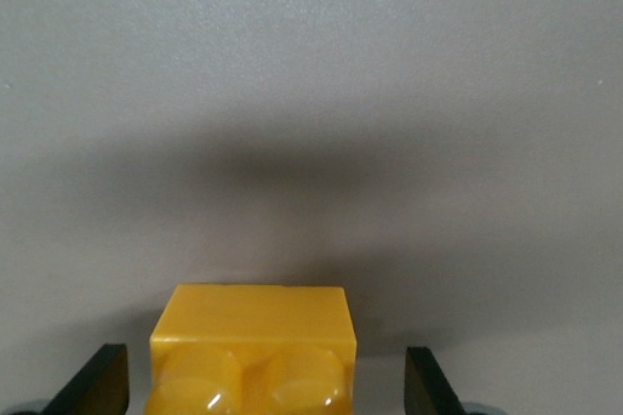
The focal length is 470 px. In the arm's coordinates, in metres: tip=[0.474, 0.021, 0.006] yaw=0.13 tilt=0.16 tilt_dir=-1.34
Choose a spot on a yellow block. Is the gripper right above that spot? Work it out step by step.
Yellow block: at (263, 354)
Going straight down, the gripper lands at: (268, 356)
Offset right in the image ≈ 0.000 m
Offset up in the image ≈ 0.013 m
Image right, in the arm's axes = (cos(yaw), sin(yaw)) = (cos(0.13), sin(0.13)) = (0.992, 0.130)
Image up, in the arm's axes = (-sin(yaw), cos(yaw)) = (-0.130, 0.992)
Move = offset right · image right + offset up · image up = 0.000 · (0.992, 0.130) + 0.013 · (-0.130, 0.992) = (-0.002, 0.013) m
Target = tip + move = (0.474, 0.021) + (-0.002, 0.013) = (0.472, 0.034) m
Distance to move = √((-0.002)² + 0.013²) = 0.013 m
Lined up (within 0.02 m)? 0.013 < 0.02, so yes
